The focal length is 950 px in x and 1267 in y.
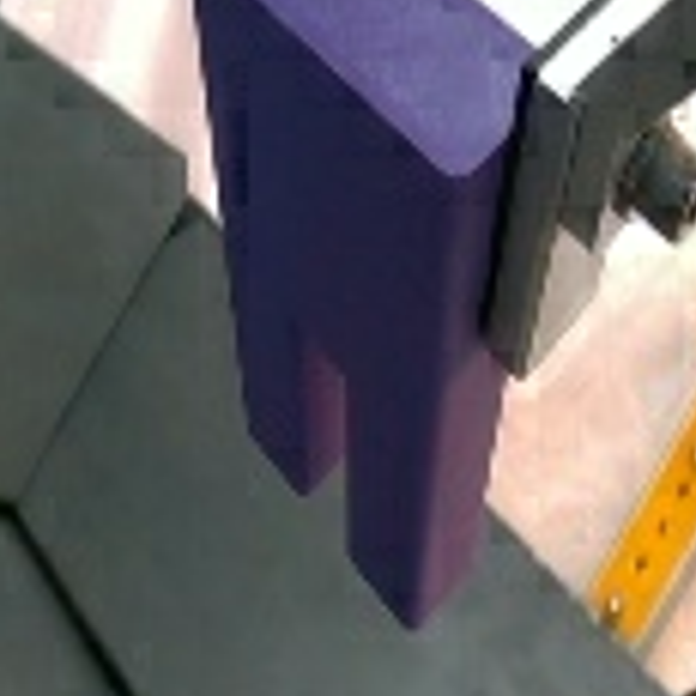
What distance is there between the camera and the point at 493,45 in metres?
0.12

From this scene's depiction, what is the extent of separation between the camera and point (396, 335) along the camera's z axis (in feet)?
0.45

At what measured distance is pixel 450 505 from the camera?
0.533 ft

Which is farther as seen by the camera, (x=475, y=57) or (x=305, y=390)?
(x=305, y=390)

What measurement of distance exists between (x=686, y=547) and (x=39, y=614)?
1.147ft

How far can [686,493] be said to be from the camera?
1.781 feet

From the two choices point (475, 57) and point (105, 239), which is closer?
point (475, 57)

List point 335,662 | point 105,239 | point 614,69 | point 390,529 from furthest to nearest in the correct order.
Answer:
point 105,239 → point 335,662 → point 390,529 → point 614,69

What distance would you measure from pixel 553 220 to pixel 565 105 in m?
0.01

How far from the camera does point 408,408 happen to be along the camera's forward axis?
0.14 m

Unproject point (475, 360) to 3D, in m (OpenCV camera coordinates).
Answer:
(0.018, 0.001, 0.138)

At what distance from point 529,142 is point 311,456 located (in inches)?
3.67

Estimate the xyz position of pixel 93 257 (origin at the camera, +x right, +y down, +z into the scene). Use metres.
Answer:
(-0.155, -0.042, 0.576)

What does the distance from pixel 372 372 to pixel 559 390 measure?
0.47m

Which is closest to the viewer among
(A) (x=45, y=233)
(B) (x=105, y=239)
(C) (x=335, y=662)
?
(C) (x=335, y=662)

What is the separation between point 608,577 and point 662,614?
37 mm

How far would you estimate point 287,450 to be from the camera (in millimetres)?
195

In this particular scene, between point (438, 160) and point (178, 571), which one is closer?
point (438, 160)

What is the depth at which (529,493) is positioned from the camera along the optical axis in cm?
60.0

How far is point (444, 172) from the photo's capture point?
0.368 ft

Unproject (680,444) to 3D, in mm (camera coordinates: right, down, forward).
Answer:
(190, 42, 546)

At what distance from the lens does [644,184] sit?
0.11 metres

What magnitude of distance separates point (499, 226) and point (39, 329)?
454 mm
